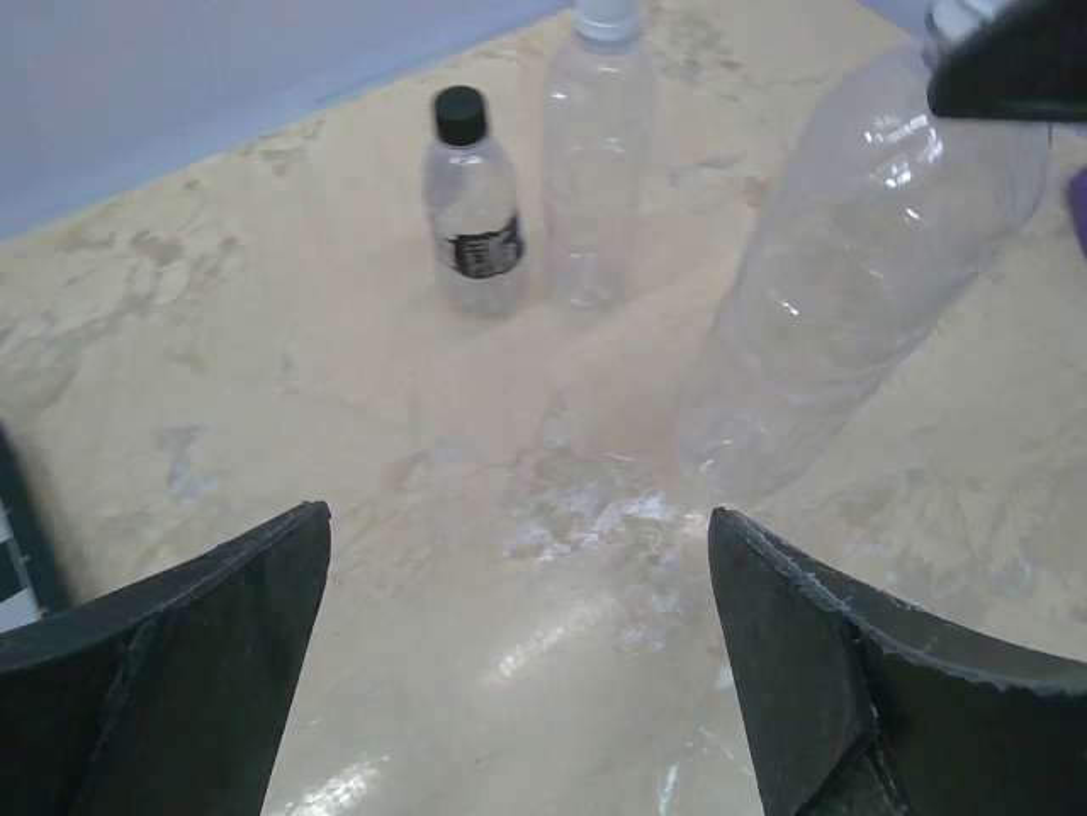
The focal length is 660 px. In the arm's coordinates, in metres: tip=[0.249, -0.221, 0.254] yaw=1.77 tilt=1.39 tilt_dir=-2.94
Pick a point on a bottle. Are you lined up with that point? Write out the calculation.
Bottle: pixel (602, 77)
Where the gripper would land if lowered straight down: (544, 693)
Offset right in the picture ≈ 0.033 m
Offset up in the picture ≈ 0.261 m
Picture right, in the arm's axes = (cos(yaw), sin(yaw)) = (cos(1.77), sin(1.77)) = (-0.198, 0.980)
Picture up, in the arm's axes = (-sin(yaw), cos(yaw)) = (-0.980, -0.198)
Move = offset right * picture right + offset up * picture up = 0.033 * (-0.198, 0.980) + 0.261 * (-0.980, -0.198) = (-0.262, -0.019) m
New position = tip + move = (0.249, -0.221) + (-0.262, -0.019) = (-0.013, -0.240) m
Distance to move = sqrt((-0.262)^2 + (-0.019)^2) = 0.263 m
Lined up (within 0.02 m)? 0.263 >= 0.02, so no
